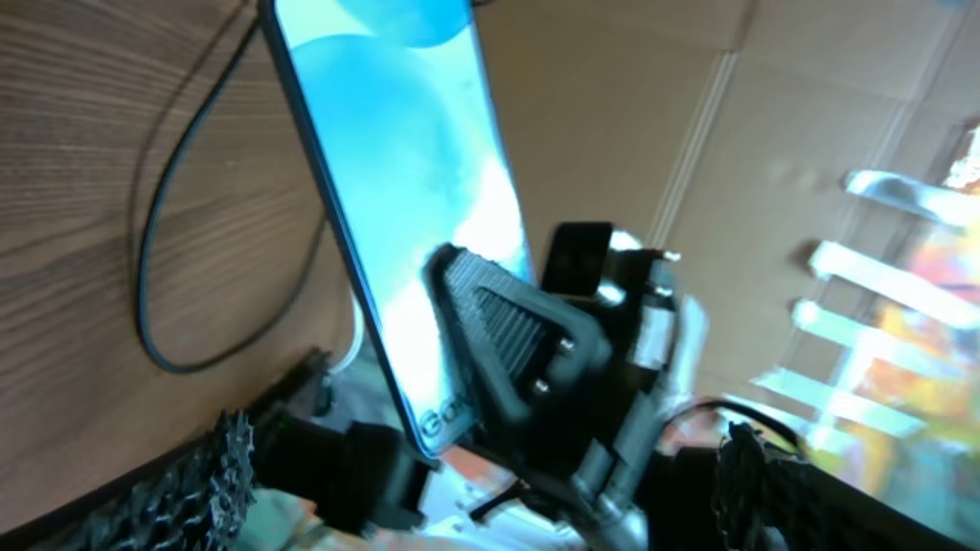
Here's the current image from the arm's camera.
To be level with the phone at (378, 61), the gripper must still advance 9.5 centimeters.
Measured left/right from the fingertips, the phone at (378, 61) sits 3.4 centimeters to the left.
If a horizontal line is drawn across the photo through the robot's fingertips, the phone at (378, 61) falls above it.
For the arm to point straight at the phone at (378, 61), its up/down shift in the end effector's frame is 6.4 centimeters up.
